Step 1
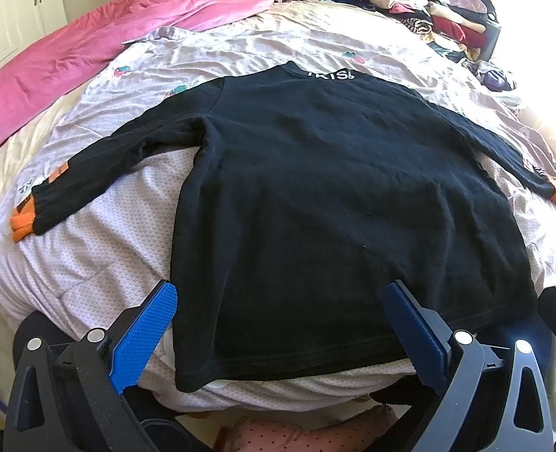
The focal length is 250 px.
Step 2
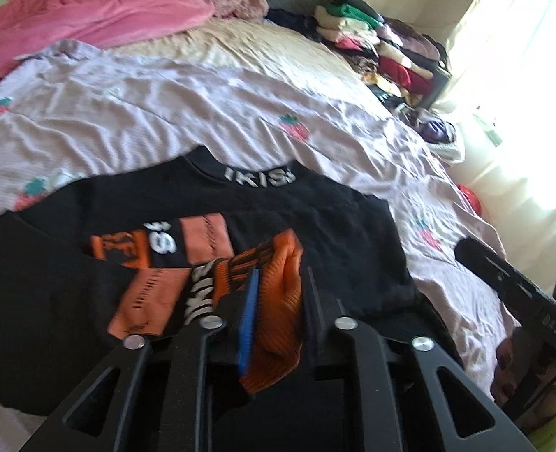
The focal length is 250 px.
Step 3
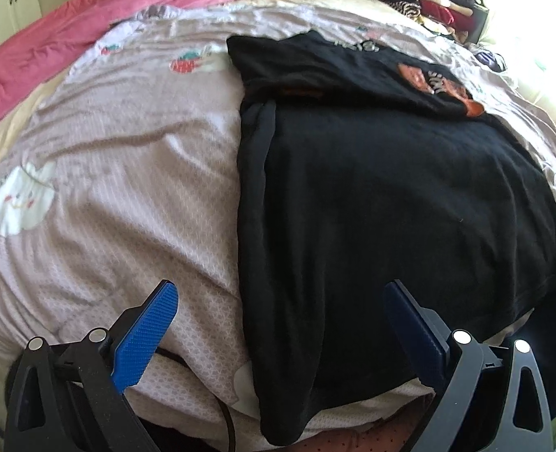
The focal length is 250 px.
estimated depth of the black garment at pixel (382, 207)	16.1 cm
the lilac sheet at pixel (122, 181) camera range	16.2 cm
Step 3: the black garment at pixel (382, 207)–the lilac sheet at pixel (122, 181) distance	18.8 cm
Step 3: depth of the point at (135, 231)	14.1 cm
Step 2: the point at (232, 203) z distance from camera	25.6 cm
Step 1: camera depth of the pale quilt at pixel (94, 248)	20.6 cm
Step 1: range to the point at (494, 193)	24.9 cm
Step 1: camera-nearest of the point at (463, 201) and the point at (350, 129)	the point at (463, 201)
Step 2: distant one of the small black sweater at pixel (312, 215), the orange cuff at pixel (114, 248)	the small black sweater
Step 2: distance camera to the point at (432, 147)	127.9 cm
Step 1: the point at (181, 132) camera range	27.0 cm
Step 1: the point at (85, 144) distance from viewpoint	30.1 cm
